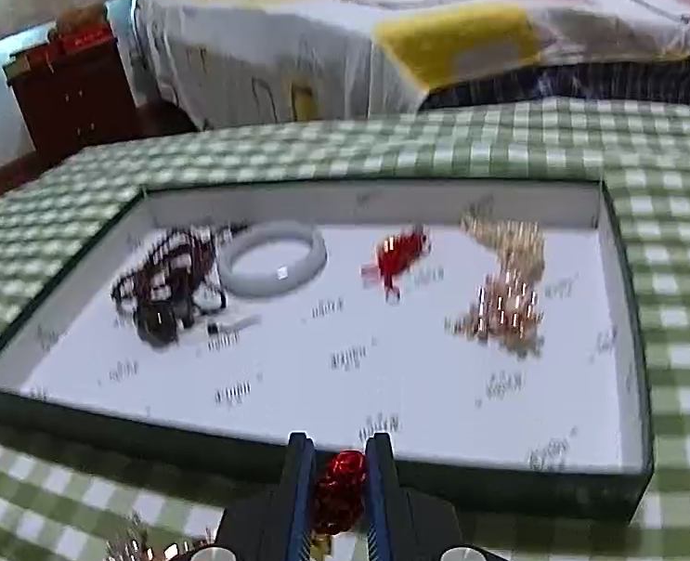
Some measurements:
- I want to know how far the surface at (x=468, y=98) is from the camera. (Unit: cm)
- The surface at (x=468, y=98) sits about 66.2 centimetres away.
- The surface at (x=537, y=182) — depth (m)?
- It's 0.333 metres away.
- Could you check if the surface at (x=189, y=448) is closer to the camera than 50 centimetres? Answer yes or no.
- Yes.
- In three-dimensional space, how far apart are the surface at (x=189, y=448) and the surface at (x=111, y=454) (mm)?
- Straight line: 60 millimetres.
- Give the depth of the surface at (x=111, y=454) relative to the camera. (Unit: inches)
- Looks like 9.9 inches.
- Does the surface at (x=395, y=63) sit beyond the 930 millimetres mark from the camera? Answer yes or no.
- No.
